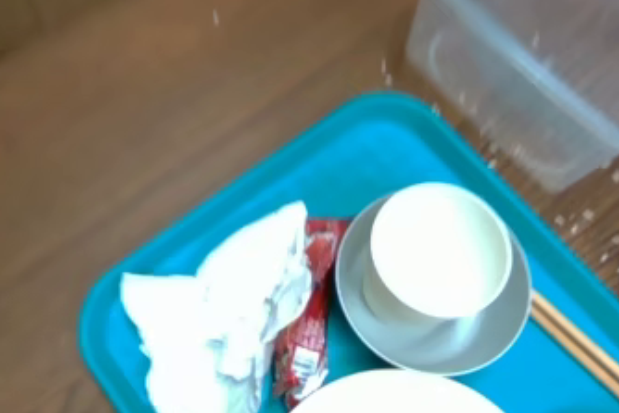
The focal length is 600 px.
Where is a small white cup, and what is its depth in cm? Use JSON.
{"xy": [438, 265], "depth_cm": 33.2}
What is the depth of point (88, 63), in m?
0.477
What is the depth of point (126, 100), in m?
0.467
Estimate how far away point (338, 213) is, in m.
0.433
